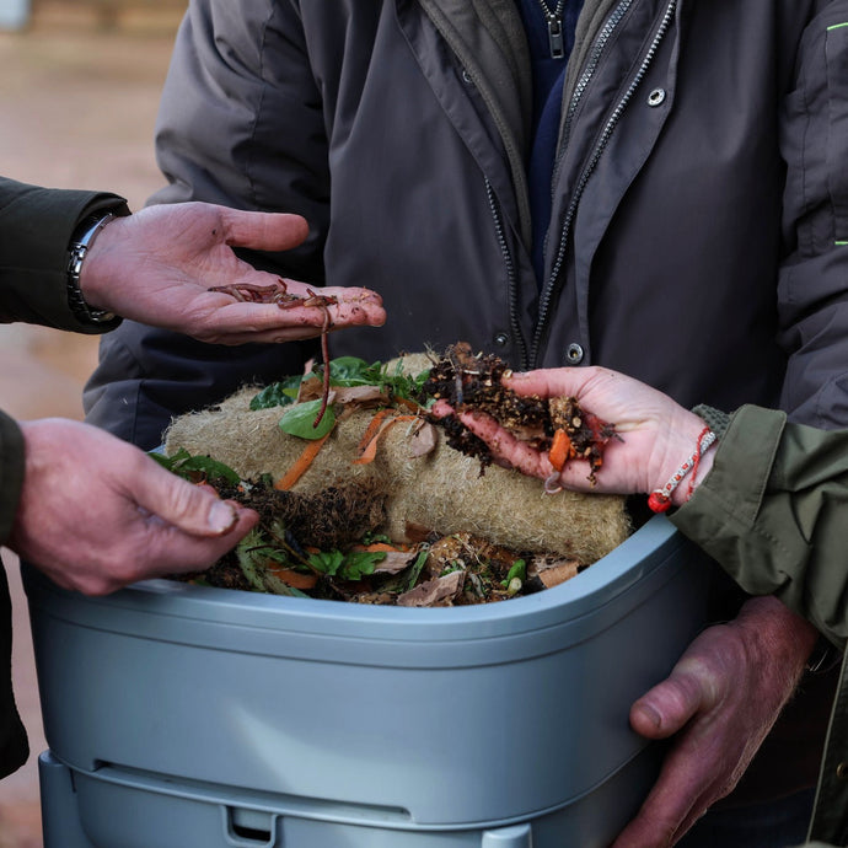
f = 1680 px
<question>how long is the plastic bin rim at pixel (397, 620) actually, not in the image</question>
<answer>344mm</answer>
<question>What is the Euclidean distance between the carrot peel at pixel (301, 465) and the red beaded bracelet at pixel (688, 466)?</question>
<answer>249mm</answer>
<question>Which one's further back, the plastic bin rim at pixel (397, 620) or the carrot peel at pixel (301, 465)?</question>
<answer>the carrot peel</answer>
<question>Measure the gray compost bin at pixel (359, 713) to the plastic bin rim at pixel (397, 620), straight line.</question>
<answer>58mm</answer>
